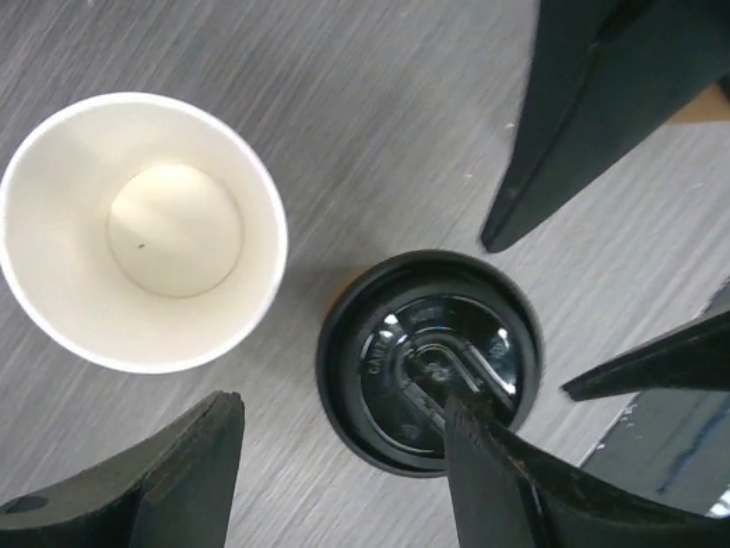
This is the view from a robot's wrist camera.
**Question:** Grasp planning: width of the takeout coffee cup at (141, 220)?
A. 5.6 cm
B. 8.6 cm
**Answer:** B. 8.6 cm

